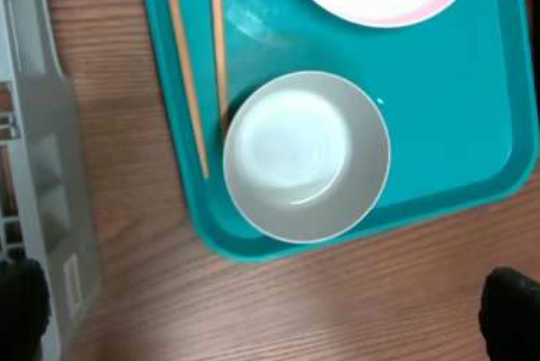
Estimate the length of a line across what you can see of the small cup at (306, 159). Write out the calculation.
Actual size ≈ 12.2 cm
Endpoints: (306, 72), (306, 242)
Size in pixels = 242 − 72 = 170 px
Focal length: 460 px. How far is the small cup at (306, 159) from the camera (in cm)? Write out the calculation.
Depth = focal length × actual size / size in pixels = 460 × 12.2 / 170 = 33.0 cm
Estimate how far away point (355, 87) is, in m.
0.325
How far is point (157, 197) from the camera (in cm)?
34.6
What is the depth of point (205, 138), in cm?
34.7
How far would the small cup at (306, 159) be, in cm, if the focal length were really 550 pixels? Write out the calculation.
Depth = focal length × actual size / size in pixels = 550 × 12.2 / 170 = 39.5 cm
